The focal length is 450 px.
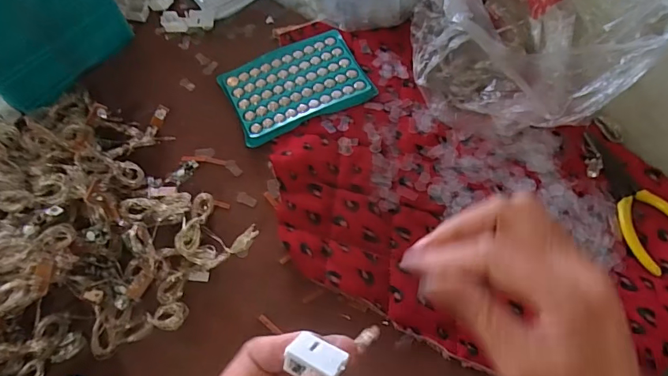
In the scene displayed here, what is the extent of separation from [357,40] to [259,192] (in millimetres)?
189

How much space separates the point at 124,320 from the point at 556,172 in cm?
36.1

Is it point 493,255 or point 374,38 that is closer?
point 493,255

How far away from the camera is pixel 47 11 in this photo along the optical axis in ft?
1.284

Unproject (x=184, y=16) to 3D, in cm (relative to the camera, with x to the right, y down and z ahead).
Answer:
(-15.9, -18.2, 47.0)

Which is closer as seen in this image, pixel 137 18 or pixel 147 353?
pixel 147 353

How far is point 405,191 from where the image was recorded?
37.3 cm

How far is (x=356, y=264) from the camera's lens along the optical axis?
1.121 feet

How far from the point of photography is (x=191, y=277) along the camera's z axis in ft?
1.137

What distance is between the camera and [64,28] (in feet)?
1.350

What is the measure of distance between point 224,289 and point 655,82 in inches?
14.31

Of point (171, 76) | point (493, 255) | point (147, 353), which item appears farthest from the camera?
point (171, 76)

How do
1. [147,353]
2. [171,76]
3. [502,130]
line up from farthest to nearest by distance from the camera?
1. [171,76]
2. [502,130]
3. [147,353]

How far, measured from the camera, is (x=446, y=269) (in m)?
0.237

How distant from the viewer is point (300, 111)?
41.2cm

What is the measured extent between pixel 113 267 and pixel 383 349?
211 millimetres

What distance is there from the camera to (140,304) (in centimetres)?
33.2

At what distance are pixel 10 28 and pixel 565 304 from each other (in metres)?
0.460

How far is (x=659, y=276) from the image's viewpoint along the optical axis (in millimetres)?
344

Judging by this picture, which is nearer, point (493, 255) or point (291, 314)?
point (493, 255)

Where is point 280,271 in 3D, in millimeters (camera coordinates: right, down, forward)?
(-42, 65, 352)

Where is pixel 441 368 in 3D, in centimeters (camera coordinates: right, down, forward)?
(7.5, 12.5, 31.7)

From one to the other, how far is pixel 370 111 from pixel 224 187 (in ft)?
0.480
